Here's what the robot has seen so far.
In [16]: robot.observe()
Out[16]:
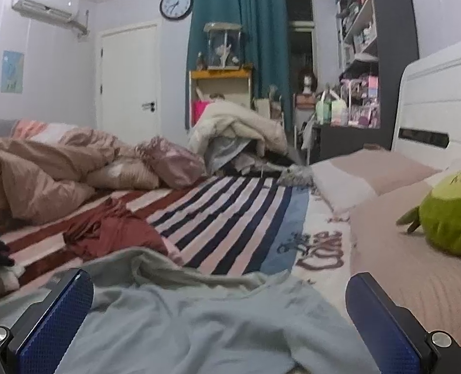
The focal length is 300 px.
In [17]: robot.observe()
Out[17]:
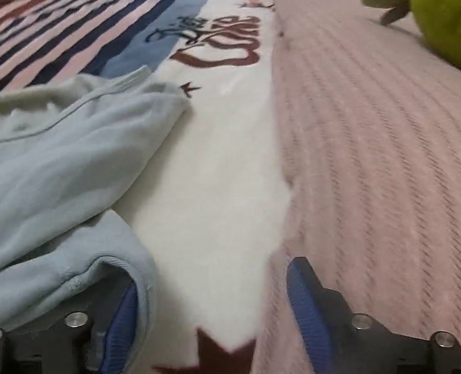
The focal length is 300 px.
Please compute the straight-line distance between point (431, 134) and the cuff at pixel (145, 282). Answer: 15.0 centimetres
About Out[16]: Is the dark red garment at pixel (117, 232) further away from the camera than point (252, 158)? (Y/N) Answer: N
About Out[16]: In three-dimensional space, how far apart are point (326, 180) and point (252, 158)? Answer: 101.1 centimetres
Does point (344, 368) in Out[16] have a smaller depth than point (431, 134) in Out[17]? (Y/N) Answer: N
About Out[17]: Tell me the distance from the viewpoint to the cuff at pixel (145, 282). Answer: 10.9 centimetres
